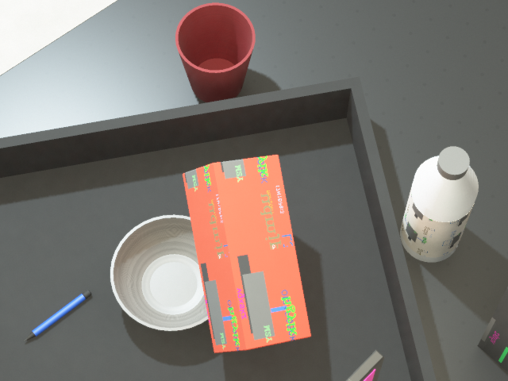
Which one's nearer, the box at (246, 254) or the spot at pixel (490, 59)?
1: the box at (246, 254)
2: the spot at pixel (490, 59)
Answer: 1: the box at (246, 254)
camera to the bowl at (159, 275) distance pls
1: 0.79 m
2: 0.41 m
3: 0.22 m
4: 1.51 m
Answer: 4: 1.51 m
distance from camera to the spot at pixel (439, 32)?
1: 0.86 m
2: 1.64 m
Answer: 2: 1.64 m
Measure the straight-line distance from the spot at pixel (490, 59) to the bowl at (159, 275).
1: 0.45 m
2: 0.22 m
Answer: 1: 0.45 m
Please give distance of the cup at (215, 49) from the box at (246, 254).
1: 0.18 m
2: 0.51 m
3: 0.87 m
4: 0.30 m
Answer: 4: 0.30 m
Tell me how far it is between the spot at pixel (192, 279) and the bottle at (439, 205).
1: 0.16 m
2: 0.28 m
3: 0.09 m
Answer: 2: 0.28 m
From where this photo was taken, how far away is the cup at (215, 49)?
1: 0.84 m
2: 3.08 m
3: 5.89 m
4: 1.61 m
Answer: 4: 1.61 m
